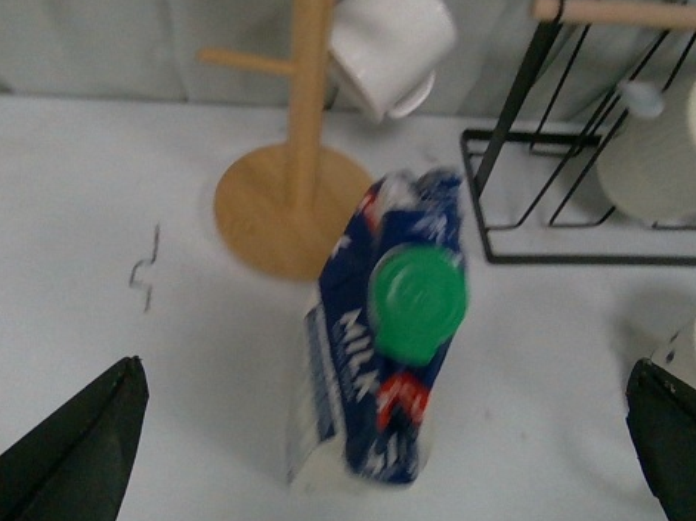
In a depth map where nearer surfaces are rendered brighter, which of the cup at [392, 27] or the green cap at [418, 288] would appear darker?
the cup
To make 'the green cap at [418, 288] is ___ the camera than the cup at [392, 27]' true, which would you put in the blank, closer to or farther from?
closer to
